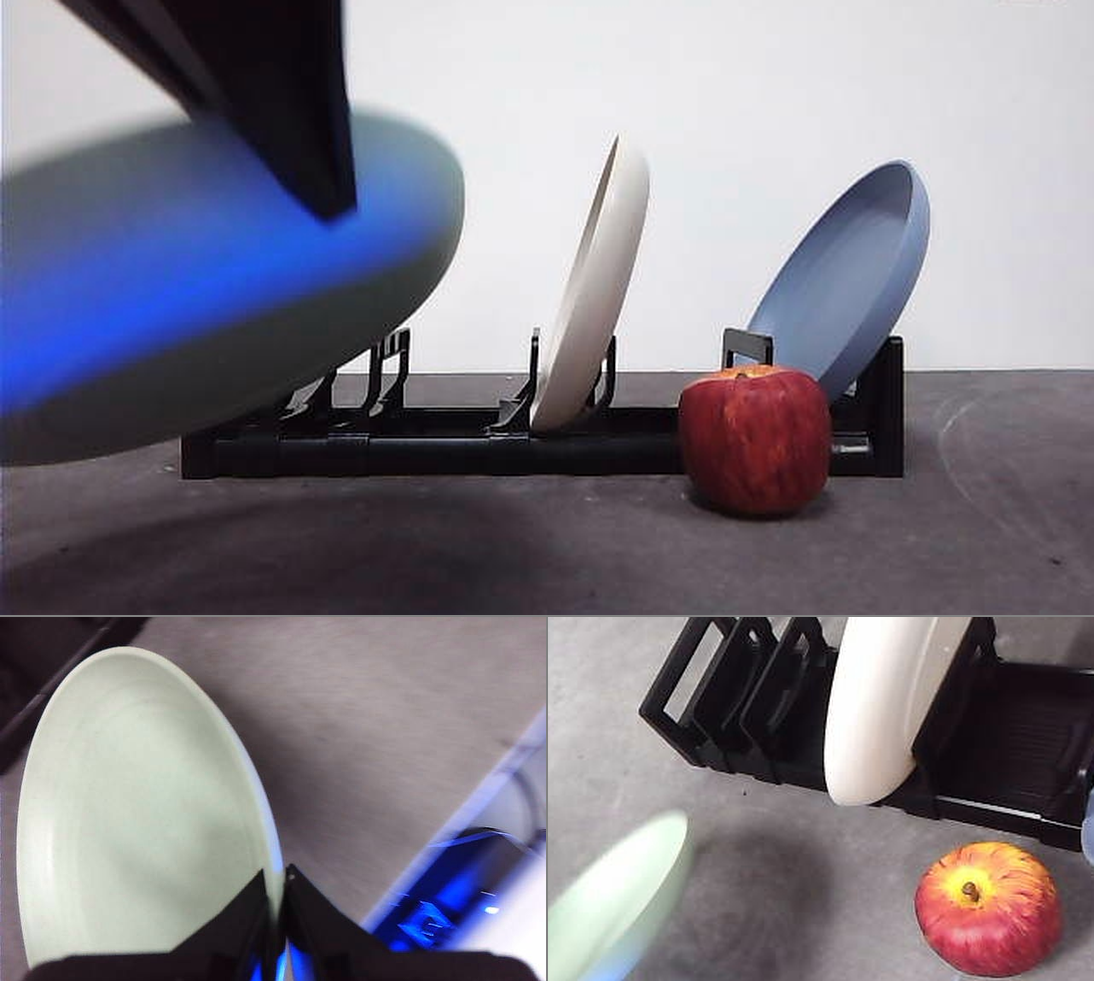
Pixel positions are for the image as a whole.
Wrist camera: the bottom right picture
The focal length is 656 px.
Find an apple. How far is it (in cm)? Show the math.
Pixel: (988, 906)
Endpoints: (988, 842), (988, 975)
Span in pixels = 975 - 842 = 133 px
True span: about 7.1 cm
Depth = focal length * true span / span in pixels = 656 * 7.1 / 133 = 35.0 cm
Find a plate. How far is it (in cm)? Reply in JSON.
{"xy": [594, 923], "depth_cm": 46.0}
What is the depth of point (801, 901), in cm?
47.2
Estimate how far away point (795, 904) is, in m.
0.473
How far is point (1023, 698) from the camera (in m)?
0.437
